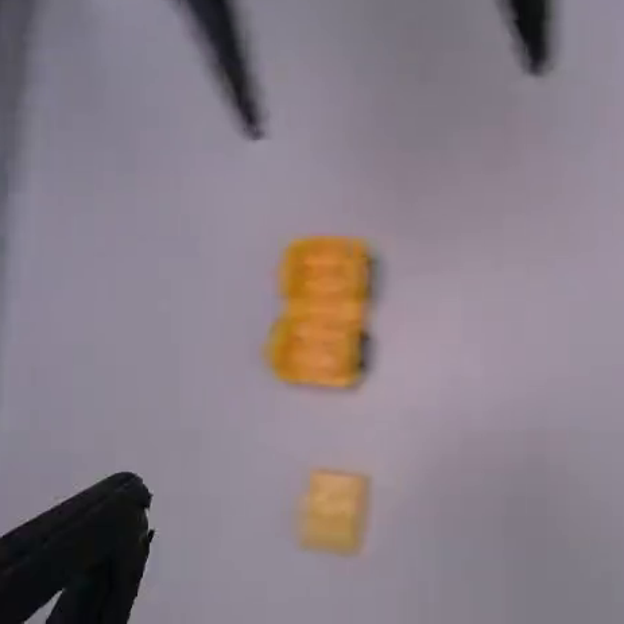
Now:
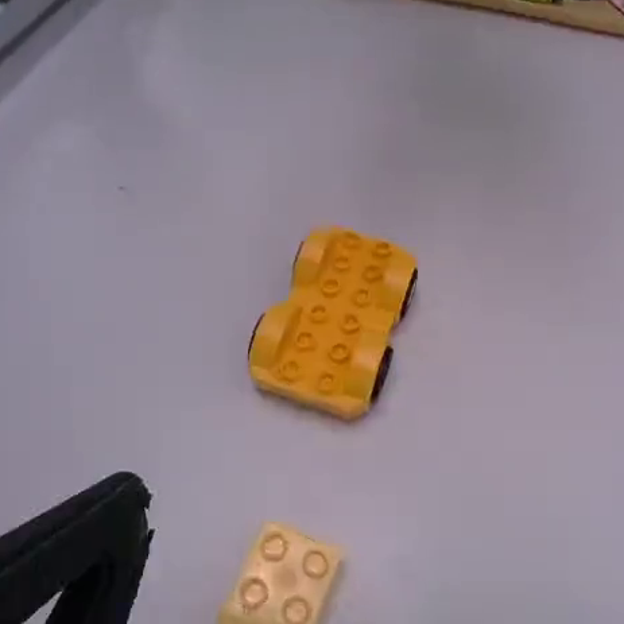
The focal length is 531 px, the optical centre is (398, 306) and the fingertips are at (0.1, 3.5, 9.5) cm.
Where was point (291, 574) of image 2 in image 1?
[334, 500]
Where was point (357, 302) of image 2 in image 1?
[332, 301]
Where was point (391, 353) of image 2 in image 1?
[366, 336]
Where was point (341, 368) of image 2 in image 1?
[332, 357]
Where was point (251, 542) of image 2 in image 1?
[306, 483]
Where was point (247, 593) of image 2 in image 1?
[311, 516]
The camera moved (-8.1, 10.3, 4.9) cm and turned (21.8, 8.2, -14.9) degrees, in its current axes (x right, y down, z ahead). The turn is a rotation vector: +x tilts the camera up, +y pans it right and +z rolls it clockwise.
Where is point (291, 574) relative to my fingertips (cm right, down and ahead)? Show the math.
In image 1: (334, 500)
Lens distortion: small
Without the rotation = (334, 500) rotated by (-21.8, -8.2, 14.9) degrees = (133, 750)
Shift in y = 750 - 574 = 176 px
Pixels from centre = 750 - 306 = 444 px
Depth = (focal length · move down - pixels from centre · move ahead) / shift = (531 · 10.3 - 444 · 4.9) / 176 = (5469.3 - 2175.6) / 176 = 3293.7 / 176 = 18.7 cm
Right of the camera = (x - centre x) · depth / focal length = (291 - 398) · 18.7 / 531 = -3.8 cm
Down from the camera = (y - centre y) · depth / focal length = (574 - 306) · 18.7 / 531 = 9.4 cm
From the fingertips = (right, down, depth) - fingertips = (-3.8, 9.4, 18.7) - (0.1, 3.5, 9.5) = (-3.9, 5.9, 9.2) cm
If I closed now, would that point be between the fingertips? no
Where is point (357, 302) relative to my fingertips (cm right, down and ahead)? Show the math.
In image 1: (332, 301)
Lens distortion: small
Without the rotation = (332, 301) rotated by (-21.8, -8.2, 14.9) degrees = (222, 484)
Shift in y = 484 - 302 = 182 px
Pixels from centre = 484 - 306 = 178 px
Depth = (focal length · move down - pixels from centre · move ahead) / shift = (531 · 10.3 - 178 · 4.9) / 182 = (5469.3 - 872.2) / 182 = 4597.1 / 182 = 25.3 cm
Right of the camera = (x - centre x) · depth / focal length = (357 - 398) · 25.3 / 531 = -2.0 cm
Down from the camera = (y - centre y) · depth / focal length = (302 - 306) · 25.3 / 531 = -0.2 cm
From the fingertips = (right, down, depth) - fingertips = (-2.0, -0.2, 25.3) - (0.1, 3.5, 9.5) = (-2.1, -3.7, 15.8) cm
If I closed now, would that point be between the fingertips? no
